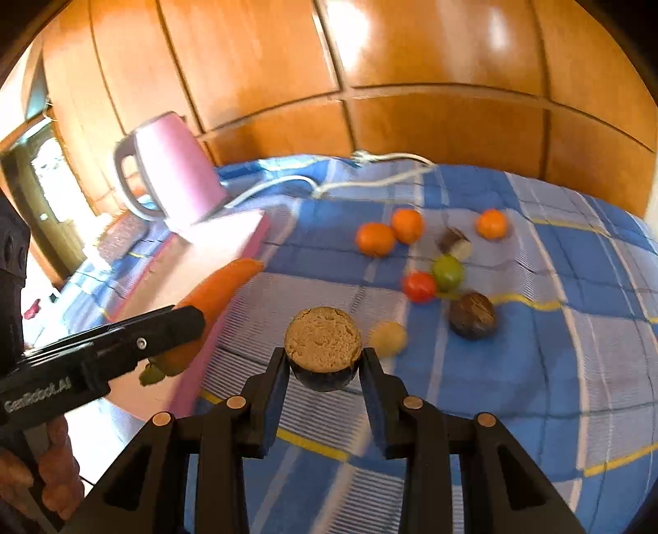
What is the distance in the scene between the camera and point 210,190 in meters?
0.43

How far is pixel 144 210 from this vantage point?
1.191ft

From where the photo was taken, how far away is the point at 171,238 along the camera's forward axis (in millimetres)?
376

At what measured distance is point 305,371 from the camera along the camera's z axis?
10.2 cm

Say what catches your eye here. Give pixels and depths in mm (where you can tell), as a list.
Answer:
- green fruit [448,272]: 201 mm
- dark round fruit [471,315]: 169 mm
- red tomato [419,286]: 202 mm
- pink kettle [172,176]: 367 mm
- wooden panelled wall [411,61]
- small yellow fruit [388,337]: 178 mm

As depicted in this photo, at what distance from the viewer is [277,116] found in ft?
1.45

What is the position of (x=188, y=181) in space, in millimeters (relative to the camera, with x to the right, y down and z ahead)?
(-247, -192, 388)

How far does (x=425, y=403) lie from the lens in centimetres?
7.4

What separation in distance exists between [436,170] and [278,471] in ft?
1.47

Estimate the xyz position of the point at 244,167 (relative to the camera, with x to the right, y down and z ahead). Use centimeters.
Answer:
(-18.6, -27.9, 52.7)

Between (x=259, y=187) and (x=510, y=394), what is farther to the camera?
(x=259, y=187)

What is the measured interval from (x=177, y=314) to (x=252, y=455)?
8.0cm

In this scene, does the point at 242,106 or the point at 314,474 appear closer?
the point at 314,474

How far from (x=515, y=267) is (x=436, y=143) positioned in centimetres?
30.2

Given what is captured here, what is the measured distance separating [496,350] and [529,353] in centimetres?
3.1

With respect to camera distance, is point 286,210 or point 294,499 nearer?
point 294,499

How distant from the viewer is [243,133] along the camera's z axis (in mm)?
491

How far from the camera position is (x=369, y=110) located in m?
0.38
